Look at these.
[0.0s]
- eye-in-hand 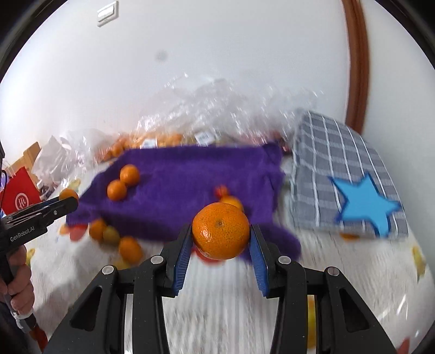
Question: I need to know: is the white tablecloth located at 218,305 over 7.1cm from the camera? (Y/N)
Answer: Y

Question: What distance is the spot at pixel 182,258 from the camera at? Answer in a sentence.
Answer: The distance between the camera and the spot at pixel 182,258 comes out to 8.3cm.

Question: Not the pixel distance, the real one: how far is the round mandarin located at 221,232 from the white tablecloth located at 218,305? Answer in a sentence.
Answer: Taking depth into account, the round mandarin located at 221,232 and the white tablecloth located at 218,305 are 10.1cm apart.

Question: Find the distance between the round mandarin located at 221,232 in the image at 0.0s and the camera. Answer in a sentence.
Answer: Measured from the camera, the round mandarin located at 221,232 in the image at 0.0s is 10.3cm away.

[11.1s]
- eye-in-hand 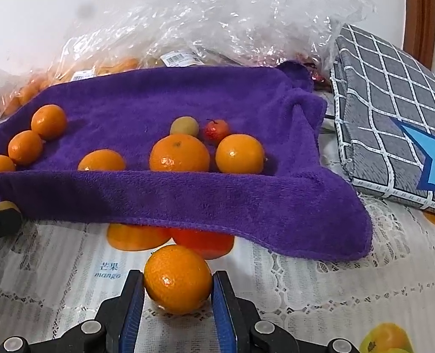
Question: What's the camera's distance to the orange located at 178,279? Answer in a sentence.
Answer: The camera sees the orange located at 178,279 at a depth of 10.1cm.

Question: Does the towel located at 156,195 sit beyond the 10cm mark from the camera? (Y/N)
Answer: Y

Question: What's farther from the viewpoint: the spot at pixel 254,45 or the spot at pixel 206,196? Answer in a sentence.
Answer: Between the spot at pixel 254,45 and the spot at pixel 206,196, the greater distance from the camera belongs to the spot at pixel 254,45.

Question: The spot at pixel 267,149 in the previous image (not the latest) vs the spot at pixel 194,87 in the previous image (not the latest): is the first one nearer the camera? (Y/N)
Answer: Y

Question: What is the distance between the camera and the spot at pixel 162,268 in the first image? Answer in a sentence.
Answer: The distance from the camera to the spot at pixel 162,268 in the first image is 7.3cm.

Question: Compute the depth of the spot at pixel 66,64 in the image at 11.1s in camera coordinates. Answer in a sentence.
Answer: The spot at pixel 66,64 in the image at 11.1s lies at roughly 37.4cm from the camera.

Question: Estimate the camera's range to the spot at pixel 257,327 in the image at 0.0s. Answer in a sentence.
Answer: Looking through the camera, the spot at pixel 257,327 in the image at 0.0s is about 11.6cm away.

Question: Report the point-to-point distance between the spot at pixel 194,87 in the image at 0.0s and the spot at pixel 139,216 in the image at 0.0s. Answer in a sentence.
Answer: The distance of the spot at pixel 194,87 in the image at 0.0s from the spot at pixel 139,216 in the image at 0.0s is about 39.7cm.

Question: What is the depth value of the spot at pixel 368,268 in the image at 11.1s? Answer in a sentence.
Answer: The spot at pixel 368,268 in the image at 11.1s appears at a camera distance of 13.2cm.

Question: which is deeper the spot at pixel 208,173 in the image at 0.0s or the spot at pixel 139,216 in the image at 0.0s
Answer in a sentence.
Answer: Comparing the spot at pixel 208,173 in the image at 0.0s with the spot at pixel 139,216 in the image at 0.0s, the object at greater depth is the spot at pixel 208,173 in the image at 0.0s.

